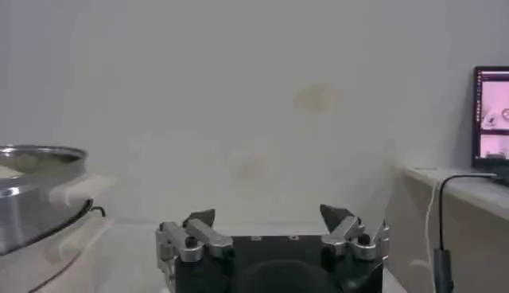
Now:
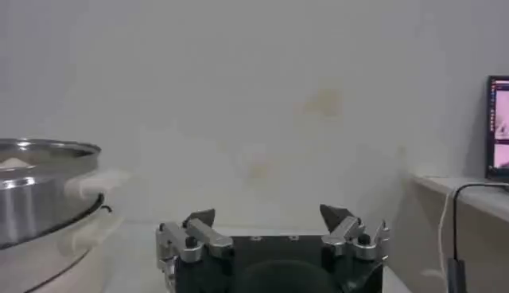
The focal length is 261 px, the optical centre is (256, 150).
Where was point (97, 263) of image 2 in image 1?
[89, 266]
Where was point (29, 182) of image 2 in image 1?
[13, 193]
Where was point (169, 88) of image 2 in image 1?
[156, 88]
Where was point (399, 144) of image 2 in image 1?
[388, 137]
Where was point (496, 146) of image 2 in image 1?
[482, 136]
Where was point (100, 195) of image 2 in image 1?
[89, 200]
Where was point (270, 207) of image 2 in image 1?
[262, 203]
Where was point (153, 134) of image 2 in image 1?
[143, 134]
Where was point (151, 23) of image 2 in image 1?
[136, 22]
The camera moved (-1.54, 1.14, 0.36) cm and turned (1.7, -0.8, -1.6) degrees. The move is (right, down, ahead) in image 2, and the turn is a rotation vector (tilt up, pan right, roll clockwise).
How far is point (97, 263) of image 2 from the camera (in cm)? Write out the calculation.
Same point in image 1: (89, 266)
Lens distortion: small
Corrected for the turn = (89, 266) rotated by (-1.7, 0.8, 1.6) degrees = (89, 270)
Disparity in x = 89 - 97 = -8 px, too small to triangulate
Depth ~ 37.4 cm
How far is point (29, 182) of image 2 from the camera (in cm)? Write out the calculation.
Same point in image 1: (13, 193)
Lens distortion: small
Corrected for the turn = (13, 193) rotated by (-1.7, 0.8, 1.6) degrees = (17, 194)
Disparity in x = 17 - 29 = -12 px
Pixels from centre = 17 - 256 = -239 px
Depth = (focal length * move right - pixels from centre * move ahead) / disparity = (261 * (-1.54) - (-239) * 0.36) / (-12) = (-401.94 - (-86.04)) / (-12) = -315.9 / (-12) = 26.3 cm
